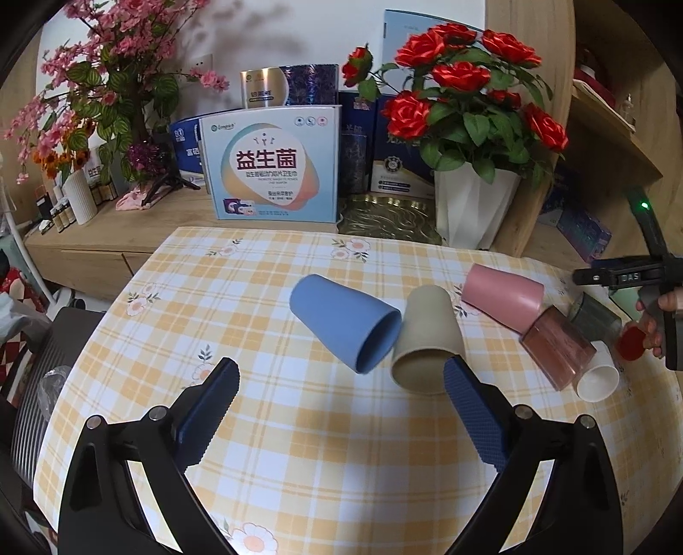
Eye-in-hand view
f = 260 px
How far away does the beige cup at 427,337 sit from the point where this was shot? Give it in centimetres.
21.3 centimetres.
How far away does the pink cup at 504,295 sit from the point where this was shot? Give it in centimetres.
28.6 centimetres.
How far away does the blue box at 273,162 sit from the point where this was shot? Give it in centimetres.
45.6 centimetres.
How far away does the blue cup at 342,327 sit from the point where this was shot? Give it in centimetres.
23.3 centimetres.
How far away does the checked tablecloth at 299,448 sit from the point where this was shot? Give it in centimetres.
20.0 centimetres.
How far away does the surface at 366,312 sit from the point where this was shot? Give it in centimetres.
23.0 centimetres.
